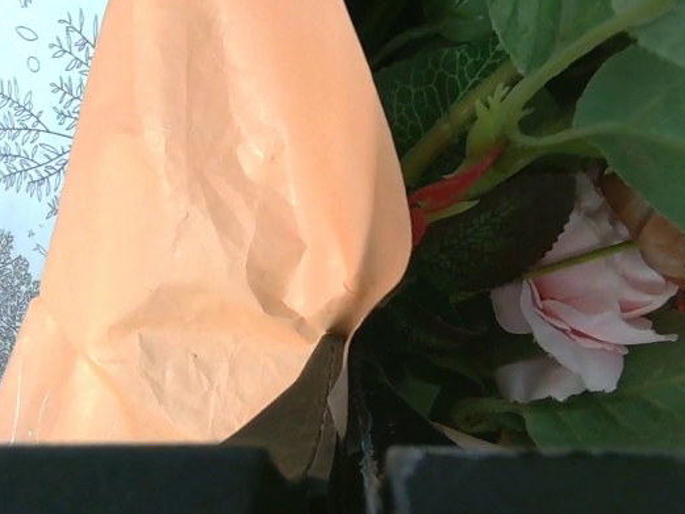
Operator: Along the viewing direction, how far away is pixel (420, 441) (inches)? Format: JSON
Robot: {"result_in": 3.1}
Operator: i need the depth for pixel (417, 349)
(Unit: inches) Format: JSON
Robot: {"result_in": 6.0}
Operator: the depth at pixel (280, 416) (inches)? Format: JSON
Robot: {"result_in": 3.5}
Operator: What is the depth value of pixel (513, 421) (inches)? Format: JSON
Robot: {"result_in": 5.8}
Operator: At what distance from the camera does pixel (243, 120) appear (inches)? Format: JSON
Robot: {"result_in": 5.2}
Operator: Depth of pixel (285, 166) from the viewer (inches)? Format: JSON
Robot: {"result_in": 5.1}
